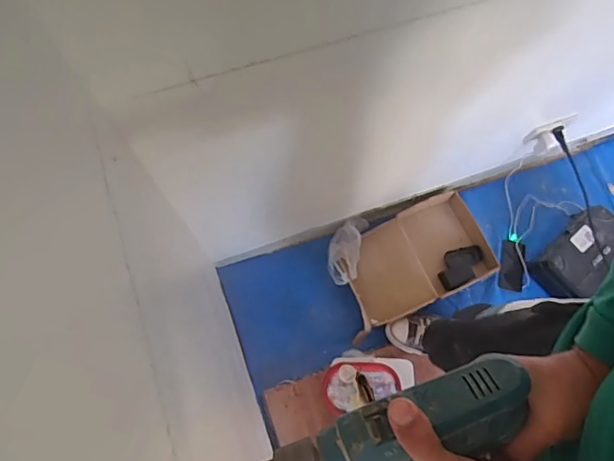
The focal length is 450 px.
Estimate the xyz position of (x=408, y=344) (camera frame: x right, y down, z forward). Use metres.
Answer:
(0.268, 0.300, 1.197)

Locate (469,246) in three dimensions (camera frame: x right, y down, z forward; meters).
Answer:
(0.475, 0.046, 1.328)

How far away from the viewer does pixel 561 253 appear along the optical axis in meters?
1.213

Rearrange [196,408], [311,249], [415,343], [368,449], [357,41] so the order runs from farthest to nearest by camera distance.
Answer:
1. [311,249]
2. [415,343]
3. [196,408]
4. [357,41]
5. [368,449]

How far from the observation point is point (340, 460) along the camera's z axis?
358mm

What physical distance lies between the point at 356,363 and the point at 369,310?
19.6 cm

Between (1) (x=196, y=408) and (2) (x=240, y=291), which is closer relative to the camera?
(1) (x=196, y=408)

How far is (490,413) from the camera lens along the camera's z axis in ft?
1.161

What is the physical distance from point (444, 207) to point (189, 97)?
101.5cm

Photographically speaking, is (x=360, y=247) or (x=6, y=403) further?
(x=360, y=247)

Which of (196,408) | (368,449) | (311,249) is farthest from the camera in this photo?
(311,249)

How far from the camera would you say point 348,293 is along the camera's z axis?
130.0 cm

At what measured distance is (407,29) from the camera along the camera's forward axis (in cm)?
53.2

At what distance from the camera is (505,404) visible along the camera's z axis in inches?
13.93

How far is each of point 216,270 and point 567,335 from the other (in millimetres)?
935

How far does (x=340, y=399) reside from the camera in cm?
108.9

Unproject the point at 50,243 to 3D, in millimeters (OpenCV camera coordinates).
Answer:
(-361, 19, 641)

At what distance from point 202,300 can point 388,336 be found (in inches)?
19.73

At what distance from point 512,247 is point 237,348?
0.863 meters

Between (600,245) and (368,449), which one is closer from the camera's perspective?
(368,449)

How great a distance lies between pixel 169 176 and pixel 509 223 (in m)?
1.071

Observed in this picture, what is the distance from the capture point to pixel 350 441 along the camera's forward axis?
353mm

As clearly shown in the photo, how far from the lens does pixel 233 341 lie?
3.952 feet
